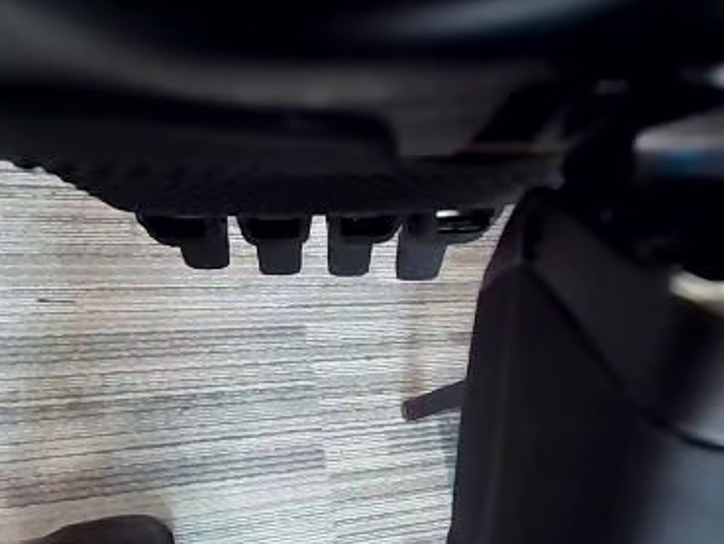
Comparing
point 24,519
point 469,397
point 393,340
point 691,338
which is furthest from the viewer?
point 393,340

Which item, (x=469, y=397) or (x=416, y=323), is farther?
(x=416, y=323)

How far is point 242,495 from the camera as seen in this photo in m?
0.533

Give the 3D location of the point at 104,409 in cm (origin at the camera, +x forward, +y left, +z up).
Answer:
(50.9, 23.7, -12.6)

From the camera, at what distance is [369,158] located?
0.060m

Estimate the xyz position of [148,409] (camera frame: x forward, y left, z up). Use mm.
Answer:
(524, 202, -129)

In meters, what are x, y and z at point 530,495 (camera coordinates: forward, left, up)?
(0.051, -0.015, -0.020)

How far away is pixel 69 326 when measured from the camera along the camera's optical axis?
0.518 metres

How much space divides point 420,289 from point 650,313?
635 millimetres

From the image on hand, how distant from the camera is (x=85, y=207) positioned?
554 millimetres

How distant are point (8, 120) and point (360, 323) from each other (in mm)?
585

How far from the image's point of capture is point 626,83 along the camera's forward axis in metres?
0.051

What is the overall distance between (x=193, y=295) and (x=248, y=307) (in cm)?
5.6

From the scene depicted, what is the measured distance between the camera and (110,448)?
0.501m

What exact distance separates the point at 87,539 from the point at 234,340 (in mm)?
222

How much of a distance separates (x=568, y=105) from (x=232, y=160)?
3.2cm

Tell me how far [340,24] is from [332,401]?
0.570 meters

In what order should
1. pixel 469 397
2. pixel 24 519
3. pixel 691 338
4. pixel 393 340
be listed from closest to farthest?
pixel 691 338 < pixel 469 397 < pixel 24 519 < pixel 393 340

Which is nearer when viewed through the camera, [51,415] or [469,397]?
[469,397]

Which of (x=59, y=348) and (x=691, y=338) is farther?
(x=59, y=348)

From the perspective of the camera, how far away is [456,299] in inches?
27.18

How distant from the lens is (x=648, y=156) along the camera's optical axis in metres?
0.050

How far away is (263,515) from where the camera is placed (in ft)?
1.756
